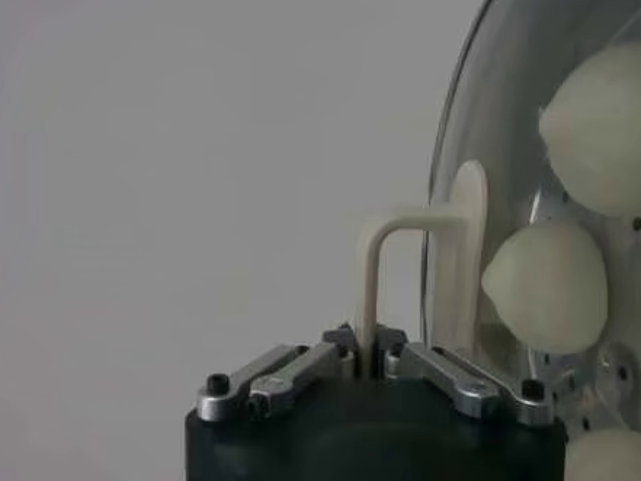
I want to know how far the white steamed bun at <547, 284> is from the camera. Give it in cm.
22.1 cm.

